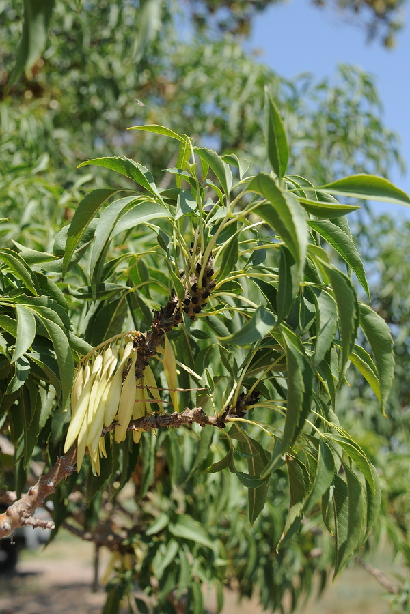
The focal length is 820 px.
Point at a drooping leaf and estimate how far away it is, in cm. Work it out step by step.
Position in the image: (352, 522)
Edges: (335, 576), (352, 471)
Apparent size = √((352 − 335)² + (576 − 471)²) = 106 px
Real size ≈ 4.2 cm
Depth = focal length × real size / apparent size = 820 × 4.2 / 106 = 32.5 cm
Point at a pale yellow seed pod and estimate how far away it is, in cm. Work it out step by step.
Position in the image: (101, 403)
Edges: (91, 449), (113, 352)
Apparent size = √((113 − 91)² + (449 − 352)²) = 99 px
Real size ≈ 4.1 cm
Depth = focal length × real size / apparent size = 820 × 4.1 / 99 = 34.0 cm
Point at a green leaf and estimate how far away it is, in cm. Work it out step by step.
Position in the image: (294, 394)
Edges: (273, 469), (298, 337)
Apparent size = √((298 − 273)² + (469 − 337)²) = 134 px
Real size ≈ 5.0 cm
Depth = focal length × real size / apparent size = 820 × 5.0 / 134 = 30.6 cm
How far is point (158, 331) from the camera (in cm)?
36.1
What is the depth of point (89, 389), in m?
0.341
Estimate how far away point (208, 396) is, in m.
0.374
